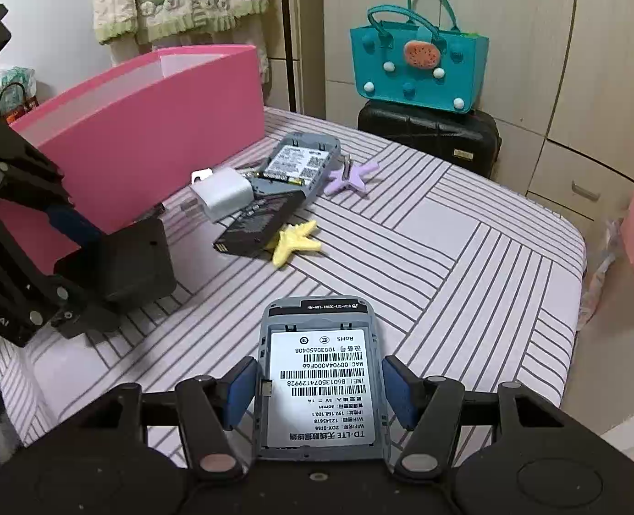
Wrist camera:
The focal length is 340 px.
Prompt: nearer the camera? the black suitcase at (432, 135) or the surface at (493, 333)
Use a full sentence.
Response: Weighing the black suitcase at (432, 135) against the surface at (493, 333) for camera distance, the nearer is the surface at (493, 333).

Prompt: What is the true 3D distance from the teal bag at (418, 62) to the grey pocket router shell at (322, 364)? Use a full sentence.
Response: The estimated distance from the grey pocket router shell at (322, 364) to the teal bag at (418, 62) is 29.4 inches.

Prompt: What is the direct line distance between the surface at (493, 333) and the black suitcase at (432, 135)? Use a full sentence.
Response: A straight line from the surface at (493, 333) to the black suitcase at (432, 135) would be 26.1 inches long.

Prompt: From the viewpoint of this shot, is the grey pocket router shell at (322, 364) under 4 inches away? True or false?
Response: False

